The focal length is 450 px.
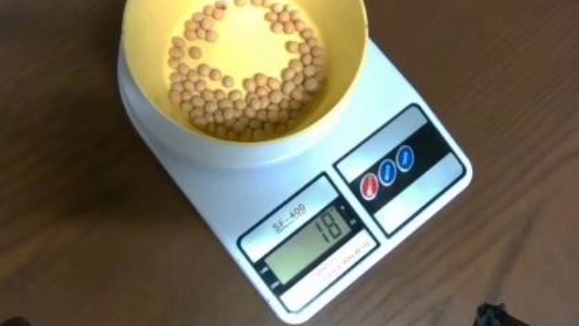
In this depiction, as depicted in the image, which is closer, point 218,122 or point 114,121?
point 218,122

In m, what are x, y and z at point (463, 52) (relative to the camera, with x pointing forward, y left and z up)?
(0.323, -0.121, 0.077)

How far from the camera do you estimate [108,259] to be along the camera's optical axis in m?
0.264

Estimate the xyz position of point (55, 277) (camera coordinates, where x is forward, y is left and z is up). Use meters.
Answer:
(0.258, 0.143, -0.070)

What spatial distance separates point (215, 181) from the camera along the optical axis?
25.9 centimetres

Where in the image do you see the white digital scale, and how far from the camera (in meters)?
(416,191), 0.278 meters

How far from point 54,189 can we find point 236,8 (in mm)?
160

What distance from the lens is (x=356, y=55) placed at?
22.8cm

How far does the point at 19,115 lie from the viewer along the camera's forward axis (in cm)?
28.1

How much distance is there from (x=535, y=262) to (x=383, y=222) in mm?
106

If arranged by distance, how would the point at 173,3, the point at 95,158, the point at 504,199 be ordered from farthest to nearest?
the point at 504,199 → the point at 95,158 → the point at 173,3

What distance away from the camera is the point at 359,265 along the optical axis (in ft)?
0.867

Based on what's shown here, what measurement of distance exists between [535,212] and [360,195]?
122mm

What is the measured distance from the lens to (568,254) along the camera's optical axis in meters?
0.295

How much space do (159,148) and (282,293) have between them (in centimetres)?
11.2

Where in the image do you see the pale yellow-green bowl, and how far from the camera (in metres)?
[247, 39], 0.263 metres

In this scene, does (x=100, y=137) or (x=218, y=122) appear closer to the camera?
(x=218, y=122)

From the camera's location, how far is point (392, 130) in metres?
0.281

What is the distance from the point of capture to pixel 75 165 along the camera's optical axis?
0.907ft
